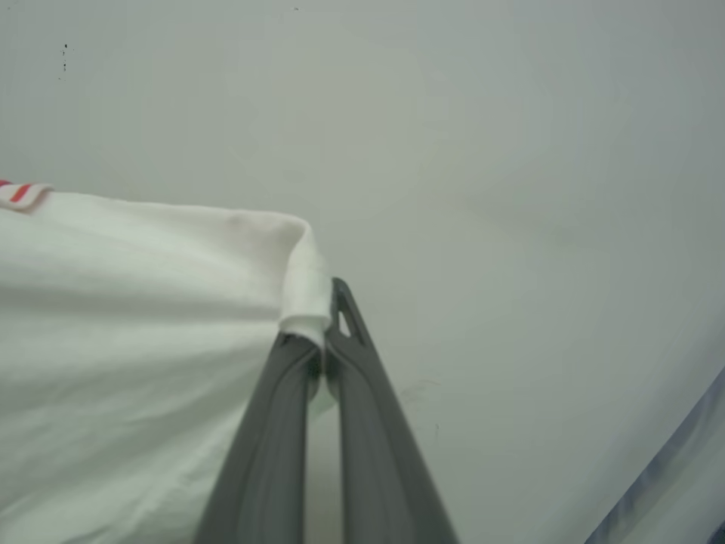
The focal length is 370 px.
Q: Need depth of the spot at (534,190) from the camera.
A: Approx. 59cm.
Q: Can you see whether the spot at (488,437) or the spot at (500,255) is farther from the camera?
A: The spot at (488,437).
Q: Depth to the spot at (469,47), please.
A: Approx. 45cm.
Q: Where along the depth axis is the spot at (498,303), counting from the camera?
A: Approx. 64cm.
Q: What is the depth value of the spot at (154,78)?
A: Approx. 46cm.
